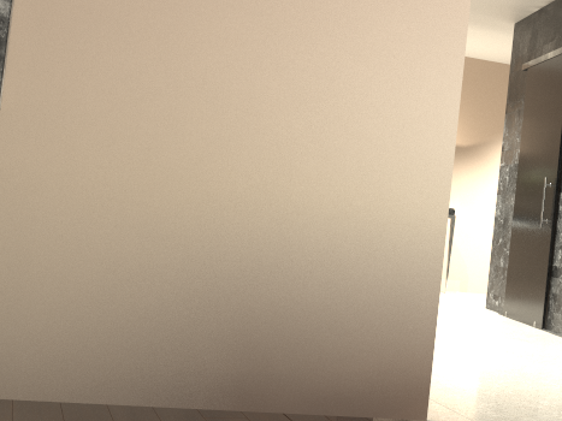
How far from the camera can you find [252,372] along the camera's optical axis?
3.48 meters

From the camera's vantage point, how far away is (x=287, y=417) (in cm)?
342

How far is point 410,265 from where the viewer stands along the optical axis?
138 inches

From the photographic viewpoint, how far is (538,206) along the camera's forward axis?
302 inches

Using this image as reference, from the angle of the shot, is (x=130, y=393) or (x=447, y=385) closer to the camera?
(x=130, y=393)

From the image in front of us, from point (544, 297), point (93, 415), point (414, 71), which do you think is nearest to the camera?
point (93, 415)

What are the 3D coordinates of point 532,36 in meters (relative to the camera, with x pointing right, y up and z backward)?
(2.02, 1.42, -8.43)

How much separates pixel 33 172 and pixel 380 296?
44.2 inches

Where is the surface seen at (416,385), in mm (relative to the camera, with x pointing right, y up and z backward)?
(444, -582, -3517)

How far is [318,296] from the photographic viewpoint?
349 centimetres

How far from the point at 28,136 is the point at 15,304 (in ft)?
1.66

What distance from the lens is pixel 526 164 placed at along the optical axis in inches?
318

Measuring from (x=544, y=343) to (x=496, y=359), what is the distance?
1.13 metres

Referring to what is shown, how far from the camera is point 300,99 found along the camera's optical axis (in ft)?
11.5

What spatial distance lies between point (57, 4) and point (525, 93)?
568 cm

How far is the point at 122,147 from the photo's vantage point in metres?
3.46

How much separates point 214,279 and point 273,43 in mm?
773

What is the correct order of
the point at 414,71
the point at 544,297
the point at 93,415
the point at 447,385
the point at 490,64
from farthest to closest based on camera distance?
the point at 490,64, the point at 544,297, the point at 447,385, the point at 414,71, the point at 93,415

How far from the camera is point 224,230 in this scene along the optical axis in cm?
348

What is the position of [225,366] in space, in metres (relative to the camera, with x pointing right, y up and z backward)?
(-0.17, -0.49, -3.48)

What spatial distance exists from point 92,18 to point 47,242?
70cm

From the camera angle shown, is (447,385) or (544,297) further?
(544,297)
